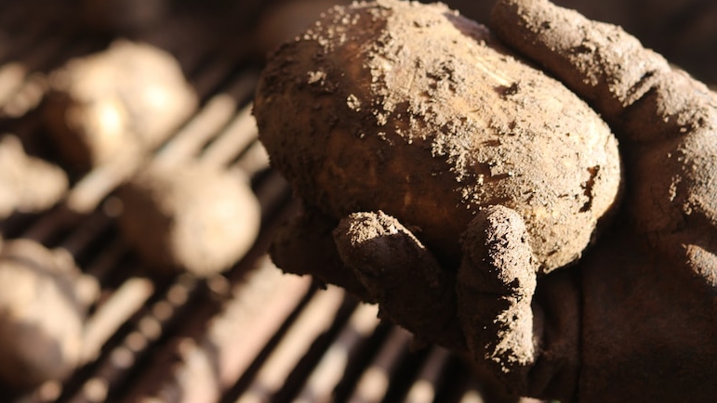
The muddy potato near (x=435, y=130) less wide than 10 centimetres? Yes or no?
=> Yes
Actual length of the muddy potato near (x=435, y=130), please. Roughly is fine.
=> Roughly 11 centimetres
